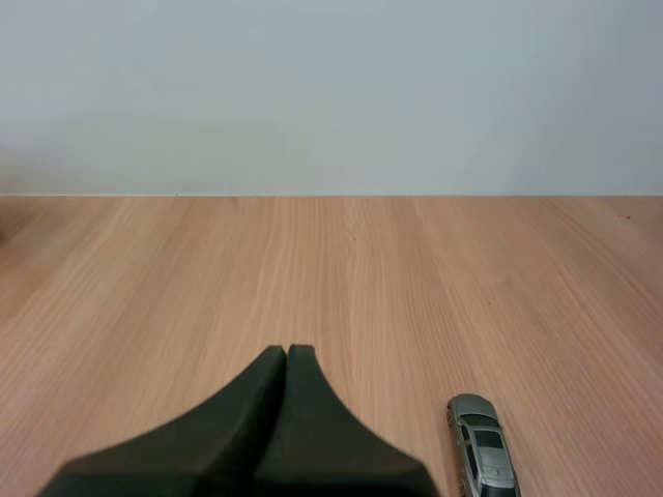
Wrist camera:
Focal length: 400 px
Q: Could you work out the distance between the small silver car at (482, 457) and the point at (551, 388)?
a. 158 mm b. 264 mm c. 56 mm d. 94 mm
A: d. 94 mm
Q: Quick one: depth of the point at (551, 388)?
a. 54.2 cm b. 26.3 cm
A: b. 26.3 cm
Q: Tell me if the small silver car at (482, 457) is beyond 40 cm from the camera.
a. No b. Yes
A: a. No
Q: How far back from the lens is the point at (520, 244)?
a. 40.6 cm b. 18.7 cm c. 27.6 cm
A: a. 40.6 cm
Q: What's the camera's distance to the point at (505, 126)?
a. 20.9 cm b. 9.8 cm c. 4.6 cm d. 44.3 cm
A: d. 44.3 cm
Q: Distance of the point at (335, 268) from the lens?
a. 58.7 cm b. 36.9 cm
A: b. 36.9 cm
